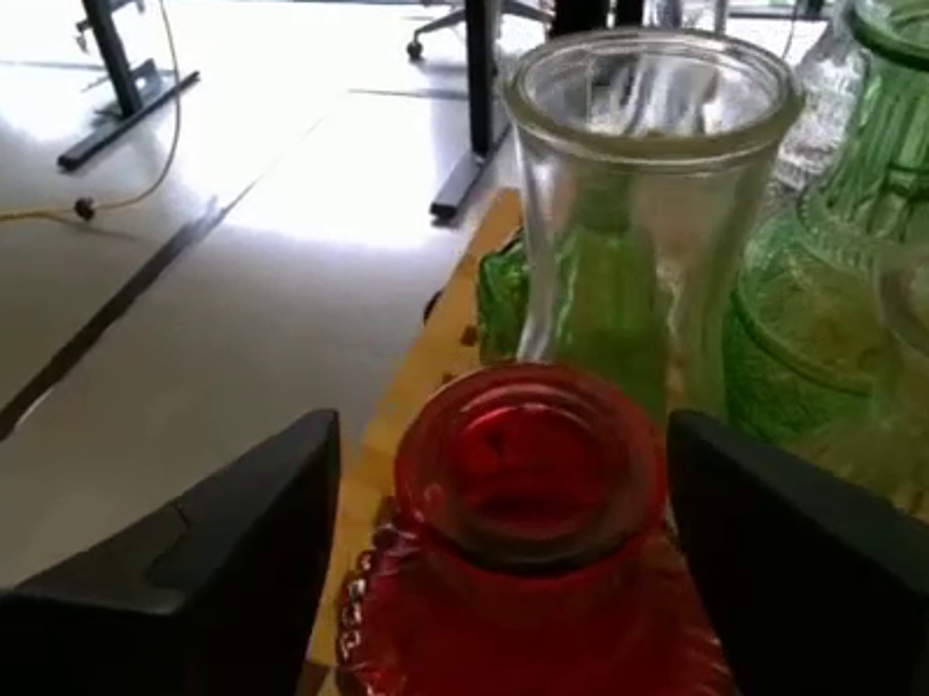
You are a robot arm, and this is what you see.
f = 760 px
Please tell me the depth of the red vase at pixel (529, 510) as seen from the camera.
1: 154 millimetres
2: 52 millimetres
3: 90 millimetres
3
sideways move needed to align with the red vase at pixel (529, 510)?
Right by 2 millimetres
